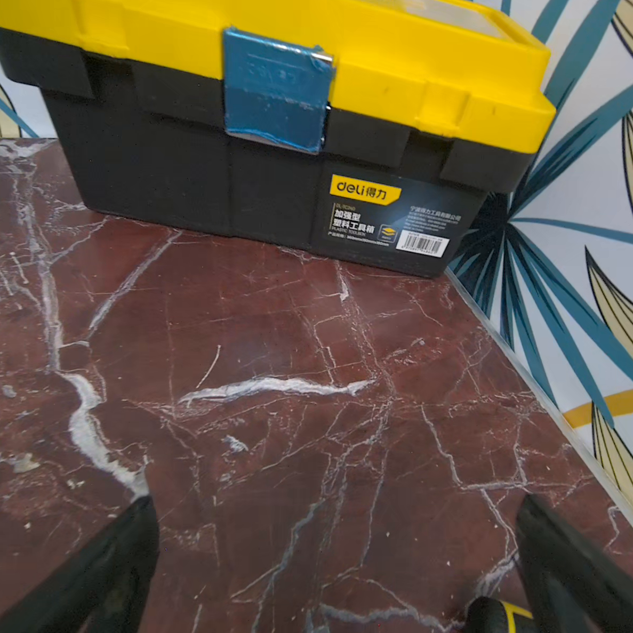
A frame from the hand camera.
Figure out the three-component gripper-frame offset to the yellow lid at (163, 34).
4.0 inches to the left, 5.0 inches up and 7.6 inches forward to get there.
